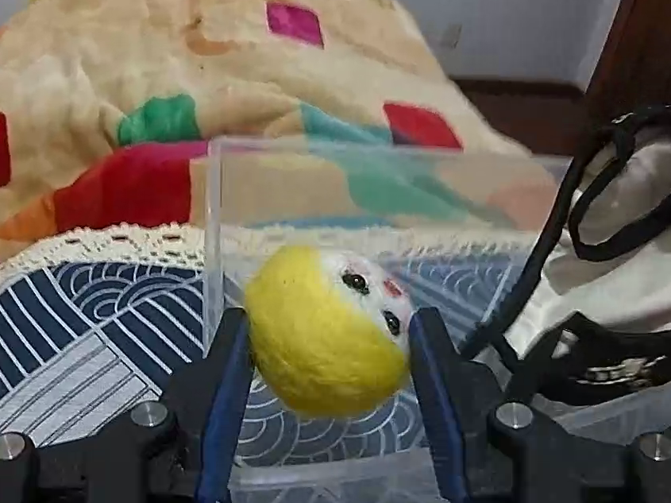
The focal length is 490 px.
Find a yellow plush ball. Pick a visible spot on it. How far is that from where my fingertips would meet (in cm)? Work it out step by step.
Where the fingertips would meet: at (333, 328), depth ≈ 13.1 cm
Yellow plush ball: at (326, 332), depth ≈ 10.8 cm
Forward = object depth - fingertip depth = 10.8 - 13.1 = -2.3 cm
Right of the fingertips ≈ -0.1 cm
Down from the fingertips ≈ -0.5 cm
Straight-line distance = sqrt(forward^2 + right^2 + down^2) = sqrt((-2.3)^2 + (-0.1)^2 + (-0.5)^2) = 2.4 cm
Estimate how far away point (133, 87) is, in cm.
52.9
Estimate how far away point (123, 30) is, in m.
0.57
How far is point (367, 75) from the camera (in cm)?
63.7
